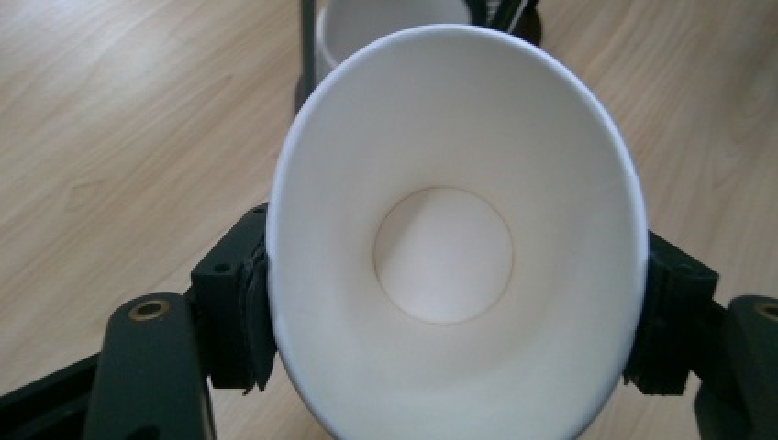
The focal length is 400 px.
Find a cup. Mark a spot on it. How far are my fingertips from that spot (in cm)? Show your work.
Where the fingertips would meet: at (423, 246), depth ≈ 11.4 cm
Cup: at (455, 248), depth ≈ 13.9 cm
Ahead = object depth - fingertip depth = 13.9 - 11.4 = 2.5 cm
Right of the fingertips ≈ 1.4 cm
Down from the fingertips ≈ 0.2 cm
Straight-line distance = √(ahead² + right² + down²) = √(2.5² + 1.4² + 0.2²) = 2.9 cm
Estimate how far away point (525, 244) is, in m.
0.12
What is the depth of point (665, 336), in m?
0.07
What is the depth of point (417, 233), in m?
0.14
